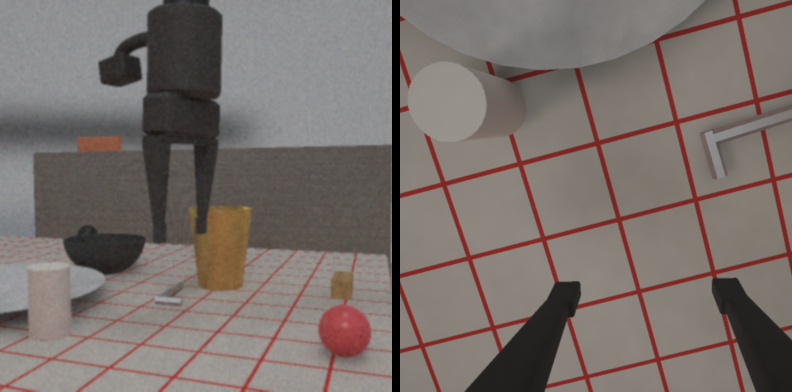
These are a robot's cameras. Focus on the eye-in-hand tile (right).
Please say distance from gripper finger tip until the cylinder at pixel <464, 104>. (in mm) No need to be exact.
116 mm
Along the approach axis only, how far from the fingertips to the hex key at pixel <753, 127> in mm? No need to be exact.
77 mm
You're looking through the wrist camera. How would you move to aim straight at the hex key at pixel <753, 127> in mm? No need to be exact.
right 65 mm, up 65 mm
